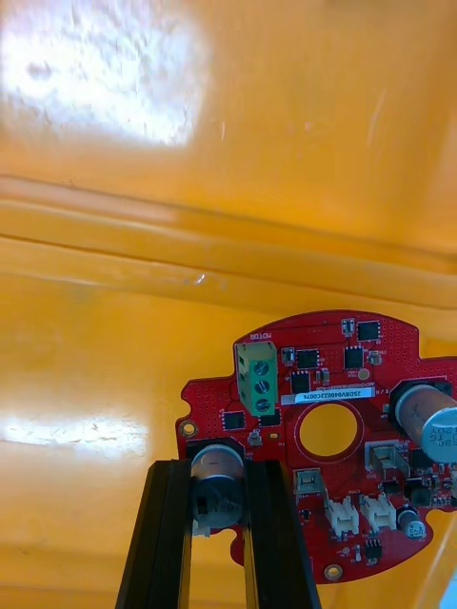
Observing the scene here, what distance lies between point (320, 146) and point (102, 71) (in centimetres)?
12.3

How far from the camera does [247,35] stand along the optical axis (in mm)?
191

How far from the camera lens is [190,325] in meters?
0.233

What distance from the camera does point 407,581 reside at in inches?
9.03

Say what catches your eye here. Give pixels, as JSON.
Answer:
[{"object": "silver cylinder", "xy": [217, 456]}, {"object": "round red circuit board", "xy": [287, 430]}]

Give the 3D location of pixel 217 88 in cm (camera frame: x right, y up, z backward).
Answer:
(-0.1, 11.0, -19.7)

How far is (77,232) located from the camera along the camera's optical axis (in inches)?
6.00

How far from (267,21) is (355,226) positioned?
0.119 metres

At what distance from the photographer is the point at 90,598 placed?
0.291 metres

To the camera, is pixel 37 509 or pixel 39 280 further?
pixel 37 509

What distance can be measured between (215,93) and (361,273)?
12.2 centimetres

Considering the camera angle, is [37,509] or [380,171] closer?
[380,171]

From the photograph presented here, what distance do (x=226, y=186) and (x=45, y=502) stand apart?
9.97 inches

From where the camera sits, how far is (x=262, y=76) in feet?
0.644

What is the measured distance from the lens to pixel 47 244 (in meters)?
0.153

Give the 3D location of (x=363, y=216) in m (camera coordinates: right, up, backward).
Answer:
(0.085, 0.046, -0.219)

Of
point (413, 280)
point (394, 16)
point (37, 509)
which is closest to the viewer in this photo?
point (413, 280)

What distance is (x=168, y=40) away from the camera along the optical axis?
0.190m
